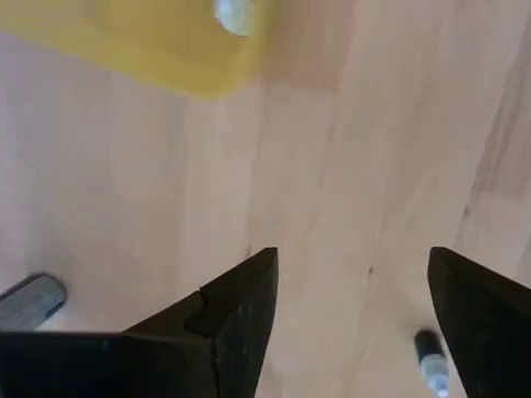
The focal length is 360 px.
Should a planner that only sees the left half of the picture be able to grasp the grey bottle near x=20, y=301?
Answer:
Yes
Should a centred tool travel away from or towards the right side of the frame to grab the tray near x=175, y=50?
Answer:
Away from
